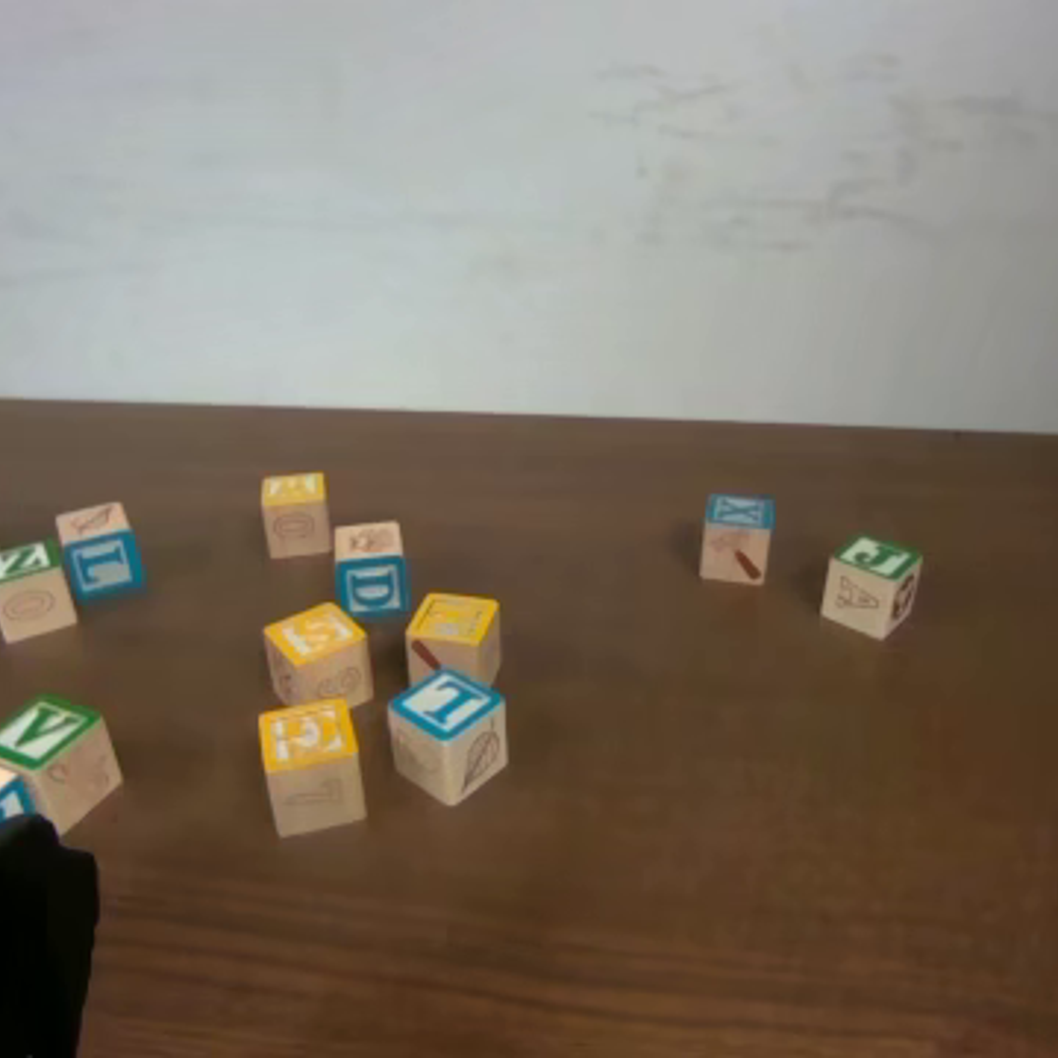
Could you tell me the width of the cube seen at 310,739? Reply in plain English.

I'd estimate 2.9 cm.

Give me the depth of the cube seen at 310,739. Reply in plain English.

I'd estimate 31.7 cm.

